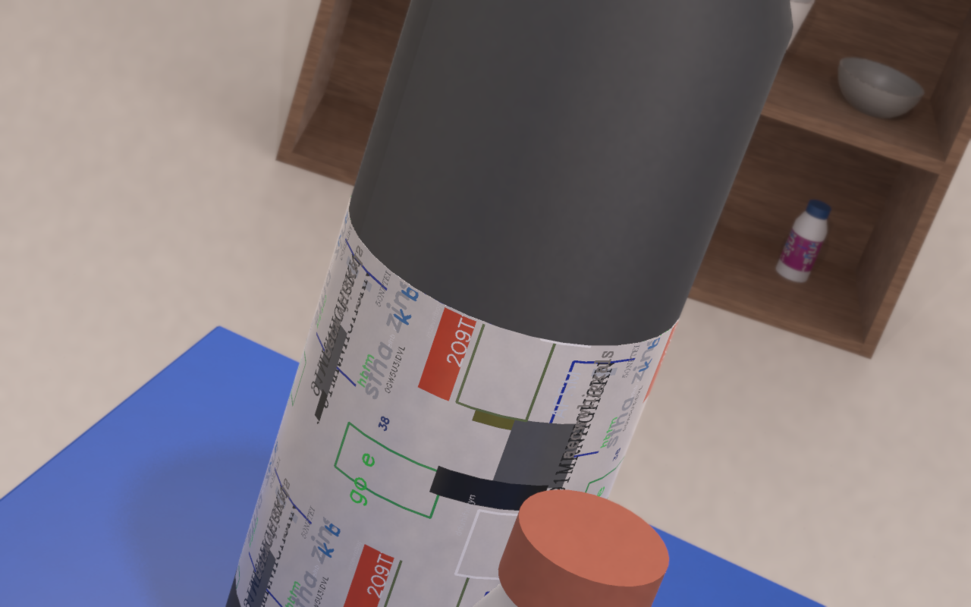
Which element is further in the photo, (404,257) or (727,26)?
(404,257)

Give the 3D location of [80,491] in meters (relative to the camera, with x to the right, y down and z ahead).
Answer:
(-0.126, 0.059, 0.641)

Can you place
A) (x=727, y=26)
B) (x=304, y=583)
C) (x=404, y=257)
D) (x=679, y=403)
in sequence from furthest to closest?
1. (x=679, y=403)
2. (x=304, y=583)
3. (x=404, y=257)
4. (x=727, y=26)

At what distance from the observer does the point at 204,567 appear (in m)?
0.625

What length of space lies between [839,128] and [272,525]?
1.959 meters

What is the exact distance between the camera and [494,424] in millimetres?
489

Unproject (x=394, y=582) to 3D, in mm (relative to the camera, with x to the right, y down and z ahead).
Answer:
(-23, 69, 511)

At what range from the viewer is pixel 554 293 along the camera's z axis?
47.3 centimetres

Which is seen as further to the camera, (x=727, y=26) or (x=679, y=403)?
(x=679, y=403)

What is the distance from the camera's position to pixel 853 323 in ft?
8.443

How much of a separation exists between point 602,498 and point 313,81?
6.961ft

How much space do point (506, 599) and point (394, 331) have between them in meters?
0.113

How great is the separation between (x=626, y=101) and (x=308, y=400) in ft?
0.397

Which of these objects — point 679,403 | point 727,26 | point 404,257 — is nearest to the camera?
point 727,26

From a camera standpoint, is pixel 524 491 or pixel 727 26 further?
pixel 524 491

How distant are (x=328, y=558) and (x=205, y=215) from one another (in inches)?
72.45

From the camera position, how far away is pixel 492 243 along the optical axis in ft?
1.539

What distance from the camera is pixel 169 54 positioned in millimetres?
2704

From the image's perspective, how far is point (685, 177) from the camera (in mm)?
468

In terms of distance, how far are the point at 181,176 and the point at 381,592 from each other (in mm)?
1924

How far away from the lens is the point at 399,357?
48.9cm

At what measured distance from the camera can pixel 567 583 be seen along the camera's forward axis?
376mm

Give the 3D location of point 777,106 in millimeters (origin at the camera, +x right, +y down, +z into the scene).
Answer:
(344, -231, 2412)
